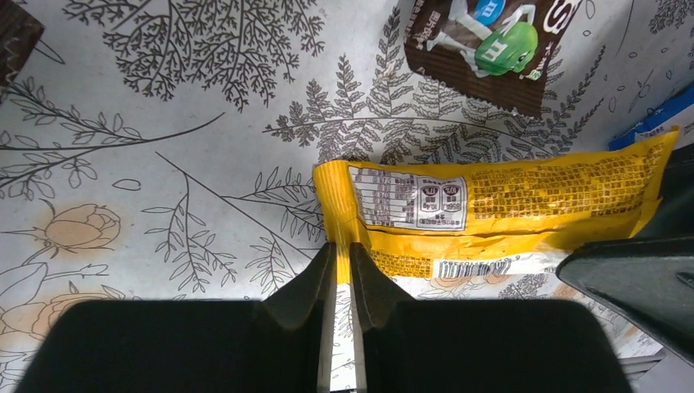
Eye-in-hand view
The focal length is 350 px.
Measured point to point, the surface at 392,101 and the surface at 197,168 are 2.7 in apart.
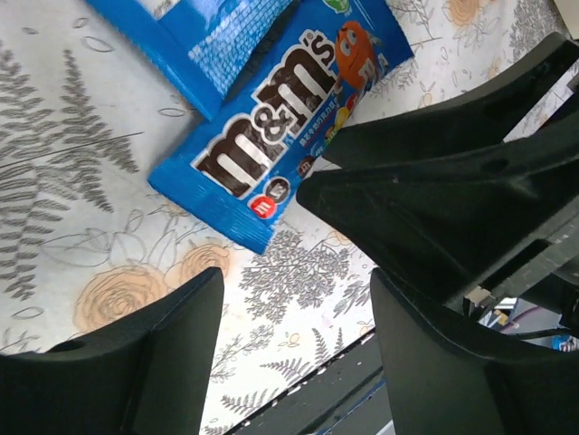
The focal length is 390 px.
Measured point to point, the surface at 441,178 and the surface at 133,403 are 4.6 in apart.
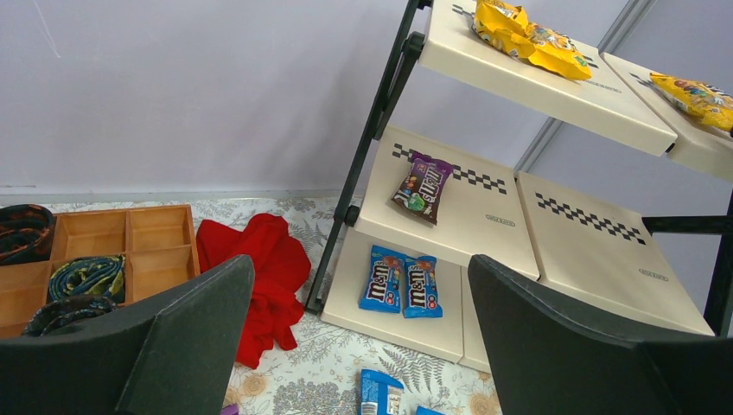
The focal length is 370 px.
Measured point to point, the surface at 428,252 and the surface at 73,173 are 23.1 in apart.
